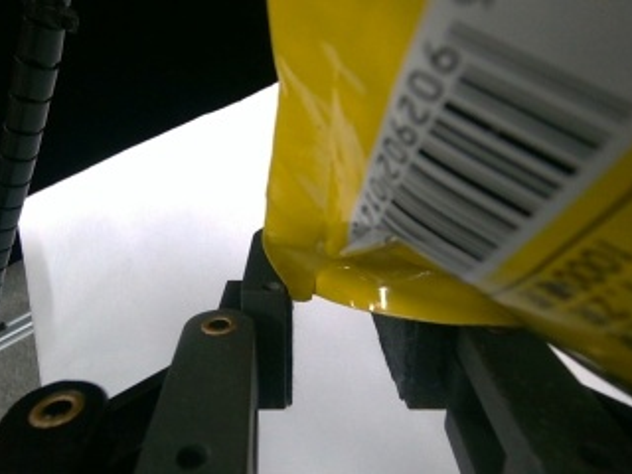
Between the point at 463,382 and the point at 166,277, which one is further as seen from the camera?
the point at 166,277

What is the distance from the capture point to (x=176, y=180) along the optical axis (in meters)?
0.337

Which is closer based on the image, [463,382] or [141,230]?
[463,382]

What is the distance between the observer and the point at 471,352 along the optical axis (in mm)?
69

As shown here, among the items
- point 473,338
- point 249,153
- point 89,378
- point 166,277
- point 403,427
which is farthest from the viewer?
point 249,153

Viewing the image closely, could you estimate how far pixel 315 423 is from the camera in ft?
0.638

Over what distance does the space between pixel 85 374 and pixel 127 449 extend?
8.01 inches

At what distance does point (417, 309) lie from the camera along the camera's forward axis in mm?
67

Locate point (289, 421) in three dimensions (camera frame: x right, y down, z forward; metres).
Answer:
(-0.012, 0.085, 0.196)

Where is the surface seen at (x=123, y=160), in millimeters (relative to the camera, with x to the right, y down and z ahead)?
(-169, -67, 370)

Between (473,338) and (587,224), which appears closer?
(587,224)

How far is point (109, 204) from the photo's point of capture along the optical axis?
0.331 meters

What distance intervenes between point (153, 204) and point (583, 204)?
318 mm

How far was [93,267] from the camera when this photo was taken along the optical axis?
11.31 inches

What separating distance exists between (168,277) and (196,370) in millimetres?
222

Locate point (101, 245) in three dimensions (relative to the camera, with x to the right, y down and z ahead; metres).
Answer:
(-0.153, 0.006, 0.300)

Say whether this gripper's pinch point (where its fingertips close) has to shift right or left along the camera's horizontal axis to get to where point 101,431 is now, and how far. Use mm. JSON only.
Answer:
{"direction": "left", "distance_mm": 33}

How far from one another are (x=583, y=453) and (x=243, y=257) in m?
0.231

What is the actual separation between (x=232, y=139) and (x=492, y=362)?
0.330 metres

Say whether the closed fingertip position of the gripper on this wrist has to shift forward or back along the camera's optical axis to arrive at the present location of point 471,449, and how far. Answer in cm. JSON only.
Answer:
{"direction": "back", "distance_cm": 4.5}

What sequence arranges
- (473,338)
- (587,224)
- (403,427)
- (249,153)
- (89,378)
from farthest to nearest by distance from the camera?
(249,153) > (89,378) > (403,427) > (473,338) > (587,224)

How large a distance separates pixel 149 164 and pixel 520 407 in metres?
0.355

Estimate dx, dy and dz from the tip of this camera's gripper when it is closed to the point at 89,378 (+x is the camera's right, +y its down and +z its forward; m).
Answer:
(-0.129, 0.071, 0.117)

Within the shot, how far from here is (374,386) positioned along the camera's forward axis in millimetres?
202

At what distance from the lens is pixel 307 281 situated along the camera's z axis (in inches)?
3.09

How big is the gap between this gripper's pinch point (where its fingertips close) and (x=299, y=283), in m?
0.035

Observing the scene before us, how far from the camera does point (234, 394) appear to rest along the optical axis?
0.057 metres
